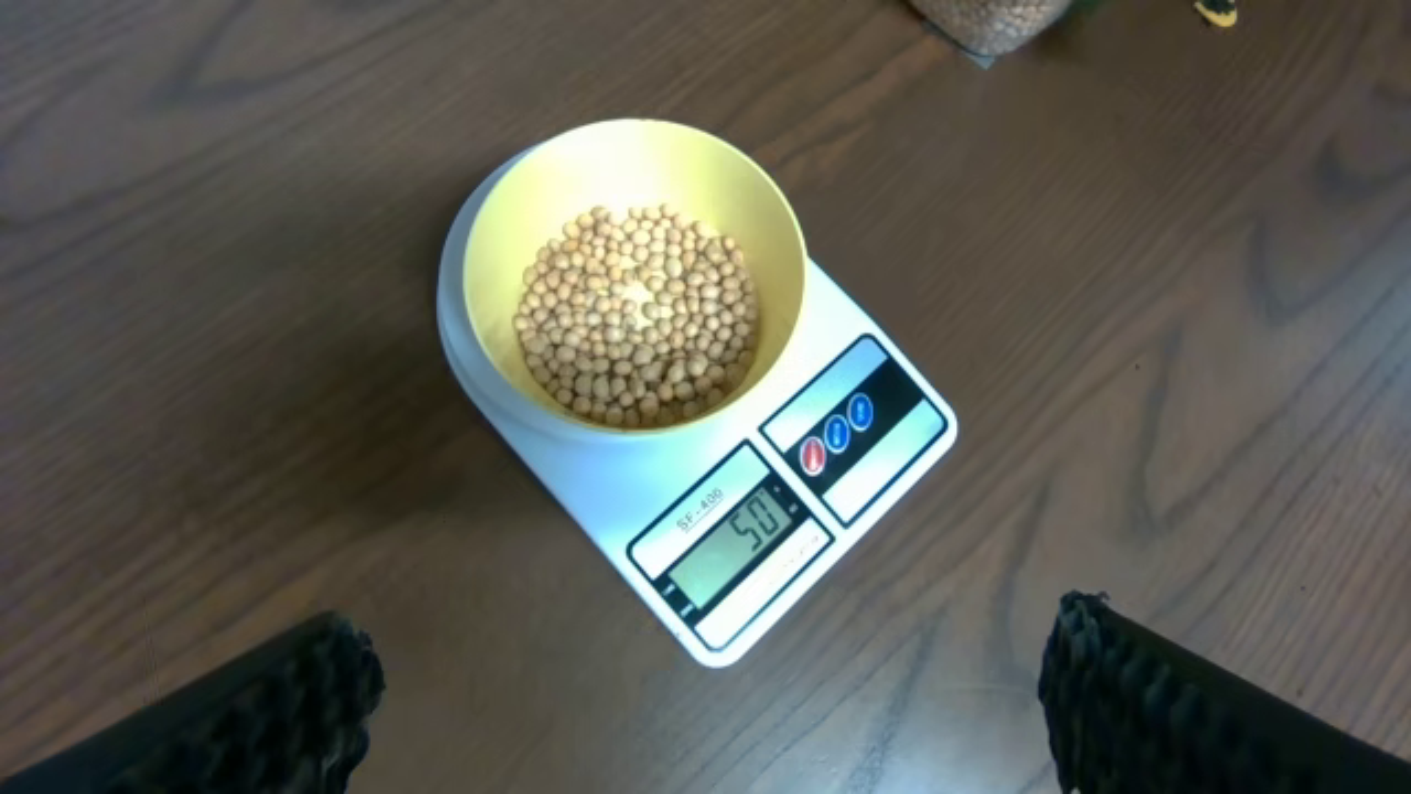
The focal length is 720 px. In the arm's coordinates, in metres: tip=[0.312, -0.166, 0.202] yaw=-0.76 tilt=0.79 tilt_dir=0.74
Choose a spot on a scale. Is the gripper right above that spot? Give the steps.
Scale: at (722, 510)
Where the gripper would land: (669, 647)
Gap right in the image ~ 0.020 m
Gap up in the image ~ 0.053 m
Image right, in the arm's axes = (cos(yaw), sin(yaw)) = (cos(-0.76), sin(-0.76)) = (0.725, -0.689)
Image up, in the arm's axes = (-sin(yaw), cos(yaw)) = (0.689, 0.725)
Move = gap right * image right + gap up * image up = 0.020 * (0.725, -0.689) + 0.053 * (0.689, 0.725) = (0.051, 0.025) m
Target = tip + move = (0.312, -0.166) + (0.051, 0.025) = (0.363, -0.141) m
Length of the move = sqrt(0.051**2 + 0.025**2) = 0.057 m
Lined up (within 0.02 m)? 0.057 >= 0.02, so no
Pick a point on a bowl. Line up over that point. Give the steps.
Bowl: at (620, 164)
Where the gripper would land: (669, 647)
Gap right in the image ~ -0.027 m
Gap up in the image ~ 0.180 m
Image right, in the arm's axes = (cos(yaw), sin(yaw)) = (cos(-0.76), sin(-0.76)) = (0.725, -0.689)
Image up, in the arm's axes = (-sin(yaw), cos(yaw)) = (0.689, 0.725)
Move = gap right * image right + gap up * image up = -0.027 * (0.725, -0.689) + 0.180 * (0.689, 0.725) = (0.104, 0.149) m
Target = tip + move = (0.312, -0.166) + (0.104, 0.149) = (0.416, -0.017) m
Length of the move = sqrt(0.104**2 + 0.149**2) = 0.182 m
Lined up before moving (within 0.02 m)? 0.182 >= 0.02, so no
